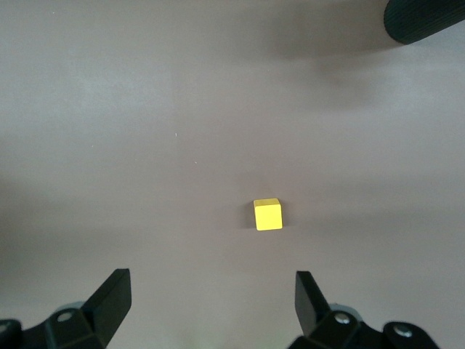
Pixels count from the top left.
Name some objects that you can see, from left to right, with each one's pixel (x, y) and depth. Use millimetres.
1. yellow cube: [268, 213]; 538 mm
2. dark green cylinder: [407, 22]; 453 mm

